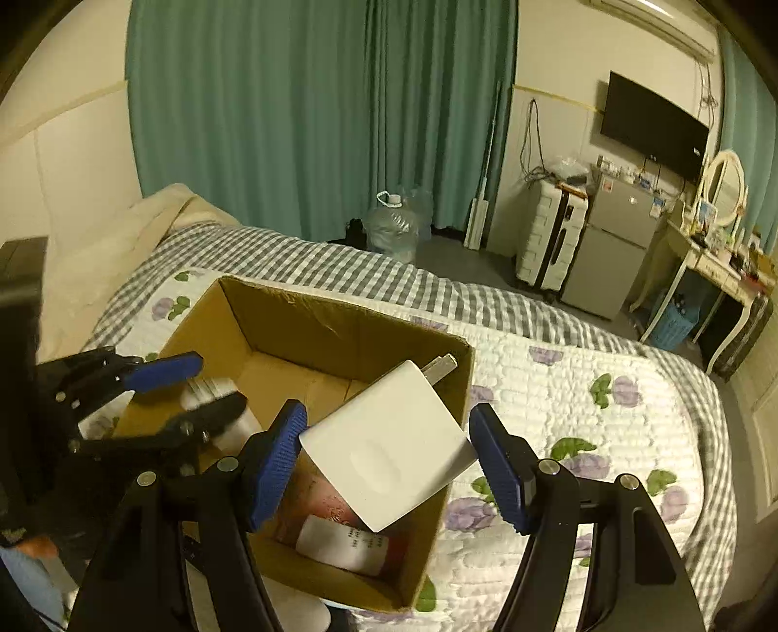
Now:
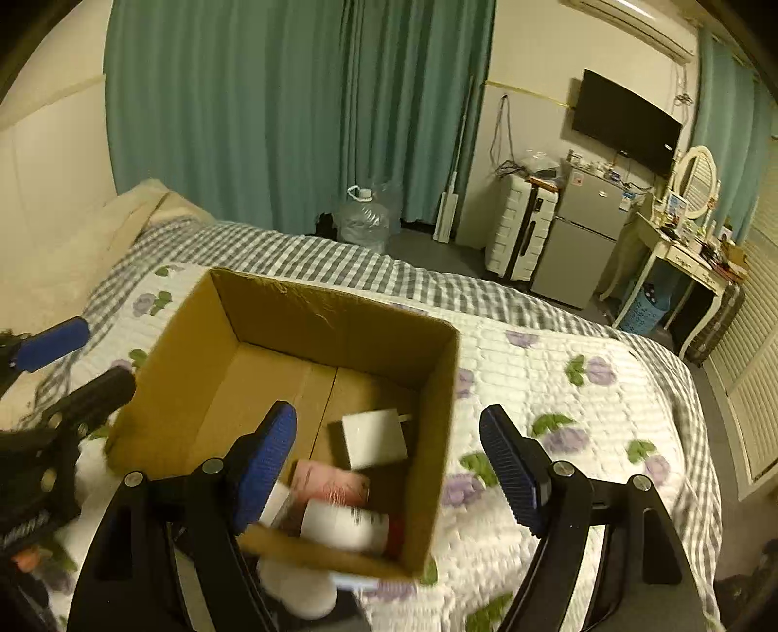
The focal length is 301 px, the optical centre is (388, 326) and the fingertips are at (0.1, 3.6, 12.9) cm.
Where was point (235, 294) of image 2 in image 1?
[245, 302]
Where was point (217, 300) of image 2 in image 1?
[227, 308]
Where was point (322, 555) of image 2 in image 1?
[316, 575]
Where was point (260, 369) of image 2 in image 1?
[272, 377]
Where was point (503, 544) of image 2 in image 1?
[507, 575]
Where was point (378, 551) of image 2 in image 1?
[374, 573]
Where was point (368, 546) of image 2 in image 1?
[364, 567]
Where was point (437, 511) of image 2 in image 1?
[439, 531]
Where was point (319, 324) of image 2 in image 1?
[329, 336]
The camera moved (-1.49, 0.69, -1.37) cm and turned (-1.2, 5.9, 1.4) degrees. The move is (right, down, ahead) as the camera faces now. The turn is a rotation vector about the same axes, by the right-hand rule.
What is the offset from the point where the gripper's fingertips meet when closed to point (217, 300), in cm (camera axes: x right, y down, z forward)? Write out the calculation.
Match in image 1: (227, 308)
Lens distortion: too large to triangulate
Estimated depth ≈ 24.7 cm
Right of the camera ≈ -16.0 cm
Down from the camera ≈ -2.4 cm
From the fingertips = (right, down, depth) - fingertips = (-16.0, -2.4, 24.7) - (0.1, 3.6, 12.9) = (-16.1, -6.0, 11.8) cm
Between the fingers? no
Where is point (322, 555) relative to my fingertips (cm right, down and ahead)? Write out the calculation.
Match in image 1: (316, 575)
Lens distortion: too large to triangulate
Estimated depth ≈ 14.5 cm
Right of the camera ≈ -4.1 cm
Down from the camera ≈ 14.4 cm
From the fingertips = (right, down, depth) - fingertips = (-4.1, 14.4, 14.5) - (0.1, 3.6, 12.9) = (-4.2, 10.8, 1.6) cm
Between the fingers? no
